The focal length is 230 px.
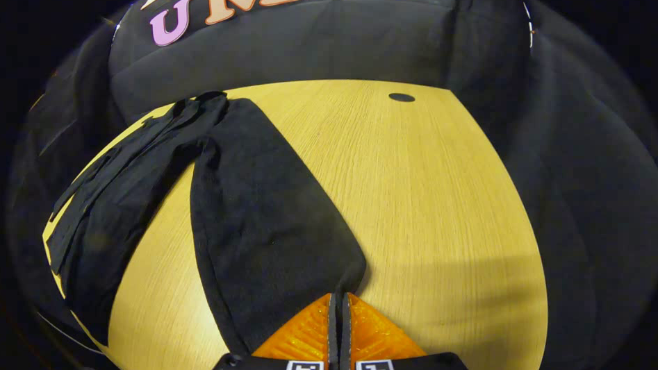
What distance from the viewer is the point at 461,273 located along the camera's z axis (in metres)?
0.171

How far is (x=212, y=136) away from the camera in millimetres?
372

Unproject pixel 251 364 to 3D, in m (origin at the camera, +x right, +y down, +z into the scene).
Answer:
(-0.029, 0.071, 0.053)

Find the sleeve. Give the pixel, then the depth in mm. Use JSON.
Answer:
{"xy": [263, 234], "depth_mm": 213}

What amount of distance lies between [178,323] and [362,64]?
0.754 metres

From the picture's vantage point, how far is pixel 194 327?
0.140 metres

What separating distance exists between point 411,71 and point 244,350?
2.485 feet

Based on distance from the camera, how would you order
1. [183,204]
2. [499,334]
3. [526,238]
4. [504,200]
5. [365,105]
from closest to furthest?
[499,334] → [526,238] → [504,200] → [183,204] → [365,105]

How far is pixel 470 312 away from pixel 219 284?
9.02 inches

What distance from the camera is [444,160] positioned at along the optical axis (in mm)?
298

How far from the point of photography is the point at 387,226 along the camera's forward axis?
0.220 meters

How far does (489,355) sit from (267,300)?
207mm

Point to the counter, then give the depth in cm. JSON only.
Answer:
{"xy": [437, 199], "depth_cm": 24.3}

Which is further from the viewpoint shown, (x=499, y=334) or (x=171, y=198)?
(x=171, y=198)

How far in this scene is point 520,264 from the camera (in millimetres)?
166

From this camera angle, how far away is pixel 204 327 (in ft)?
0.462

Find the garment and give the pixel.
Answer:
[117,185]

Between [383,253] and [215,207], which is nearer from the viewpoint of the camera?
[383,253]

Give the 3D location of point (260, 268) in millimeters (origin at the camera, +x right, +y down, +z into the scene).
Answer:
(-62, 82, 185)

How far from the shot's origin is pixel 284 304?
15.7cm
